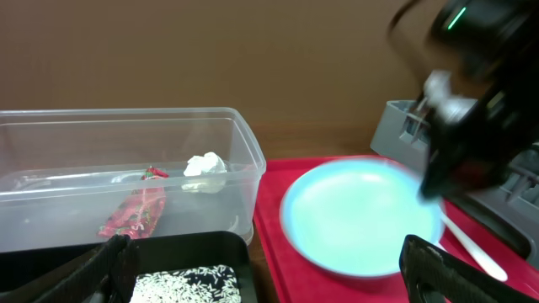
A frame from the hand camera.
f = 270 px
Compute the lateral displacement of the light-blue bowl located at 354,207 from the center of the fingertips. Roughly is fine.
right by 5 inches
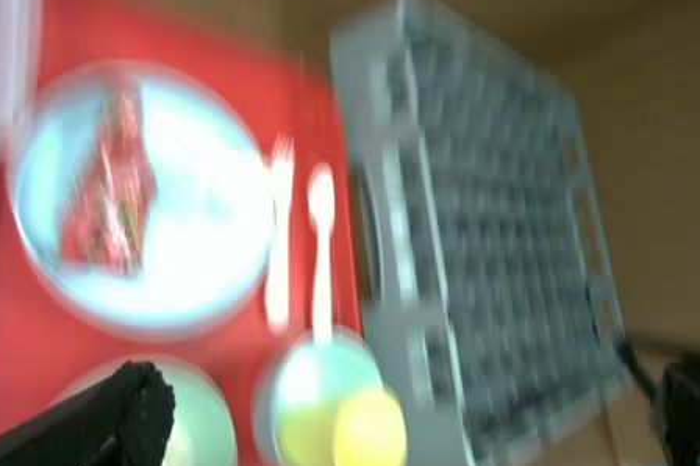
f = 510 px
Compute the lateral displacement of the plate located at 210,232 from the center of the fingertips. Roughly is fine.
left by 6 inches
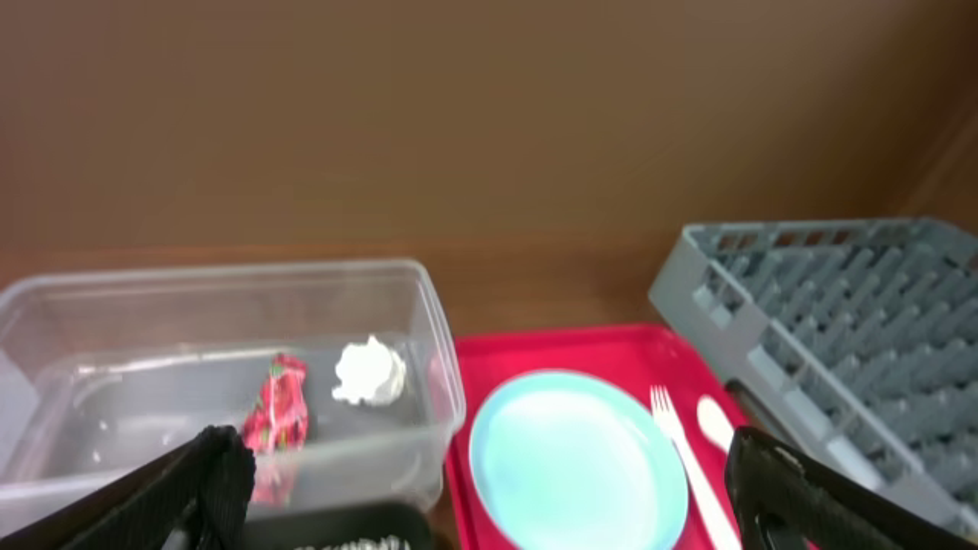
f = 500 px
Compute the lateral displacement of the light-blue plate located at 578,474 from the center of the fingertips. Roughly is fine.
right by 3 inches
